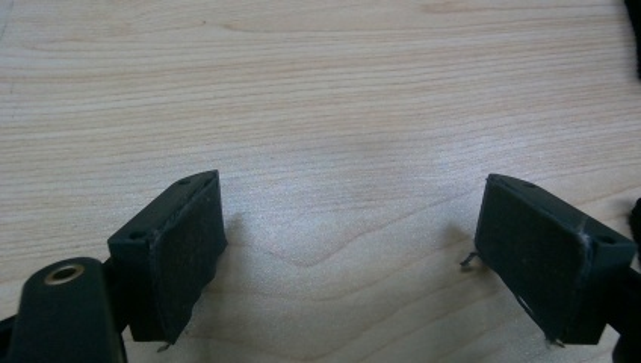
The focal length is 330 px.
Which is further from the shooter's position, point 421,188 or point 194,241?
point 421,188

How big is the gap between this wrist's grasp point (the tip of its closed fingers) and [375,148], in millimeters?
23

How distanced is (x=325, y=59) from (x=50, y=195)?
11.6 cm

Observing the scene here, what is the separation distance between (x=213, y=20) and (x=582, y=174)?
0.544 ft

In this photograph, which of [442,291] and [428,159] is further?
[428,159]

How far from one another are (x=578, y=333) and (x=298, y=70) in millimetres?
123

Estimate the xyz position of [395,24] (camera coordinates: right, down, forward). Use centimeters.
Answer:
(3.4, -7.2, 15.1)

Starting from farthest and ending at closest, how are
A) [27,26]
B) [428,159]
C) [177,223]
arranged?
[27,26], [428,159], [177,223]

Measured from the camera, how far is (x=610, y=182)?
113 mm

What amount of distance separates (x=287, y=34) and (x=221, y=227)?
0.323 ft

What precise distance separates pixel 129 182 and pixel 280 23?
0.096 metres

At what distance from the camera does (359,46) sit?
0.145 m

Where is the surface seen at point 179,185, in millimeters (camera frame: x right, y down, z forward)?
(-36, 1, 84)

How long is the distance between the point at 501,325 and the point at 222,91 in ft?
0.417

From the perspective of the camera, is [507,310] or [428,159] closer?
[507,310]

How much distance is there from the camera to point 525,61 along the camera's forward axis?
14.0cm

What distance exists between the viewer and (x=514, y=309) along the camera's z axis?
9.5cm

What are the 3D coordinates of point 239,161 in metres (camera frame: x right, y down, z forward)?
(-0.029, -0.008, 0.119)

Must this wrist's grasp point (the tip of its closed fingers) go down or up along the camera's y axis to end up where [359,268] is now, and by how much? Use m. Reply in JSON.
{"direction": "down", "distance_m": 0.019}

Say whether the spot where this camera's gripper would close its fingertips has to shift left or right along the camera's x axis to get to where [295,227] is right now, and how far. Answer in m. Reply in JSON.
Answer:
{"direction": "left", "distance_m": 0.018}

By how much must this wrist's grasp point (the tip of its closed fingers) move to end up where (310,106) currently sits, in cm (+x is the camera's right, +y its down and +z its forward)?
(-1.4, -3.7, 1.7)

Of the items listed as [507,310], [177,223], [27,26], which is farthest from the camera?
[27,26]

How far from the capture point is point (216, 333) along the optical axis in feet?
0.306

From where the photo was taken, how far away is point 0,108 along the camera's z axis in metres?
0.132

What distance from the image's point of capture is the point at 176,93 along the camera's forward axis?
0.134 metres

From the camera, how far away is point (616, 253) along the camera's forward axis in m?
0.055

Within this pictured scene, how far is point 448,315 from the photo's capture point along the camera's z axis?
9.5cm
